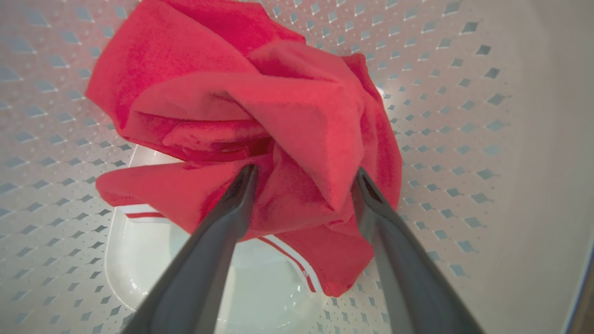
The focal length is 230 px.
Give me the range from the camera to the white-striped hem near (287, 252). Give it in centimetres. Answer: 18.8 centimetres
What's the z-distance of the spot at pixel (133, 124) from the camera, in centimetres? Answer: 12.2 centimetres
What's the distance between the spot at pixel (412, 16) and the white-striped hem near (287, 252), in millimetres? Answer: 183 millimetres
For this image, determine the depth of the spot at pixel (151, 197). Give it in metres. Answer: 0.122 metres
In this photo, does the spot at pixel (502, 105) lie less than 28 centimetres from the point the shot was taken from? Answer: yes
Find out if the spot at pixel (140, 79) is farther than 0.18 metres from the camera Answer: no
